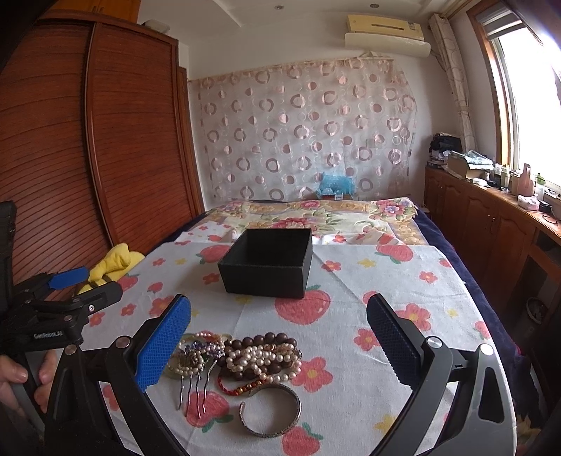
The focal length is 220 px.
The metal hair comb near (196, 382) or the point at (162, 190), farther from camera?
That's the point at (162, 190).
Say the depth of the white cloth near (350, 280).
Depth: 0.33m.
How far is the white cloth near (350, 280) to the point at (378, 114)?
Just about 2.01m.
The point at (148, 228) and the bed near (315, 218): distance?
It comes to 0.99m.
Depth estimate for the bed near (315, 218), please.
The bed near (315, 218) sits about 1.32m away.
